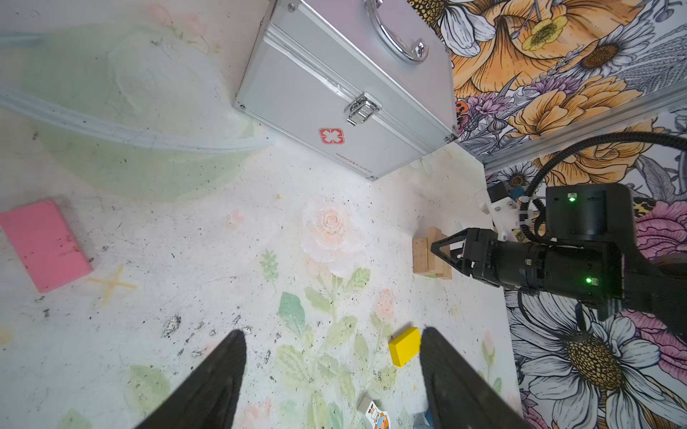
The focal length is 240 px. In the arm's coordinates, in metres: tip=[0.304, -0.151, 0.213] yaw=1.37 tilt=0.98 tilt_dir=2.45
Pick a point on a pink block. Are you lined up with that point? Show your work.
Pink block: pixel (55, 255)
Where the gripper would land if lowered vertically: (218, 320)
Error right in the image ≈ -0.125 m
Error up in the image ≈ 0.047 m
Image right, in the arm's axes = (cos(yaw), sin(yaw)) = (cos(1.37), sin(1.37)) = (0.199, 0.980)
Image up, in the arm's axes = (-sin(yaw), cos(yaw)) = (-0.980, 0.199)
Move = error right · image right + error up · image up = -0.125 · (0.199, 0.980) + 0.047 · (-0.980, 0.199) = (-0.071, -0.113) m
Goal = tip + move = (0.304, -0.151) + (-0.071, -0.113) = (0.233, -0.264) m
Length of the move = √((-0.071)² + (-0.113)²) = 0.133 m
Lined up (within 0.02 m)? 0.133 ≥ 0.02, so no
